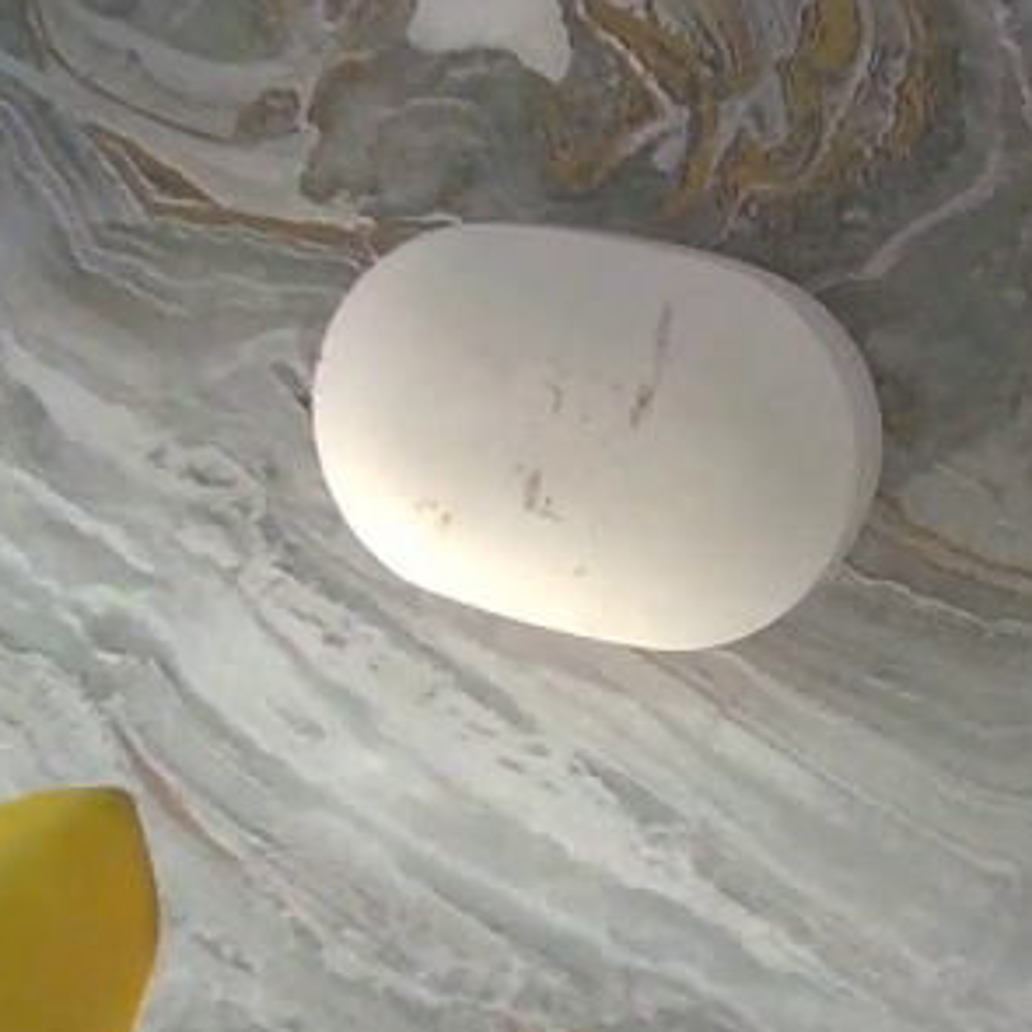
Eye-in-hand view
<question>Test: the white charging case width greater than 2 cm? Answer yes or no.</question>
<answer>yes</answer>
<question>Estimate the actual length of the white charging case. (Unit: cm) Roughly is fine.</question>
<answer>around 6 cm</answer>
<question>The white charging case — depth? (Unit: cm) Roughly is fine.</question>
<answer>around 14 cm</answer>
